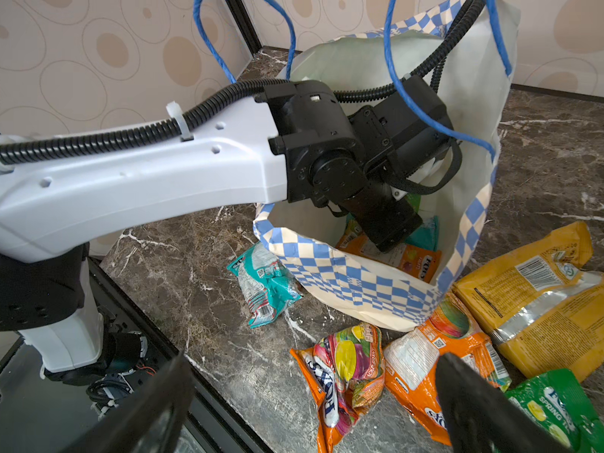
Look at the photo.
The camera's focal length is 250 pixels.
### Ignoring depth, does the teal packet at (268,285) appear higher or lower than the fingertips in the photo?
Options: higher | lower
higher

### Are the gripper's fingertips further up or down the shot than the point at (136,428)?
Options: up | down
up

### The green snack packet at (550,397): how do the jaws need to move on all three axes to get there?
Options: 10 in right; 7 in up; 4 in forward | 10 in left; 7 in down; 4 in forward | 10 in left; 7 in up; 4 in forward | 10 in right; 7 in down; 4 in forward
10 in right; 7 in down; 4 in forward

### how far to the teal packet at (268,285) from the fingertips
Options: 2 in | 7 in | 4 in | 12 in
12 in

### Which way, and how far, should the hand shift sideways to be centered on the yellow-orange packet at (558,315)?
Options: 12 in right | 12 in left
12 in right

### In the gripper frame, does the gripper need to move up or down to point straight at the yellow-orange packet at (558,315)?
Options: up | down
down

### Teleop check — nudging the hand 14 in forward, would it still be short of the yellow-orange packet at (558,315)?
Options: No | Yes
No

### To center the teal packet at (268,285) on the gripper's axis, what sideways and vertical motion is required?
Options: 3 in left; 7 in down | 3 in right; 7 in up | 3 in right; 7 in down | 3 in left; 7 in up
3 in left; 7 in down

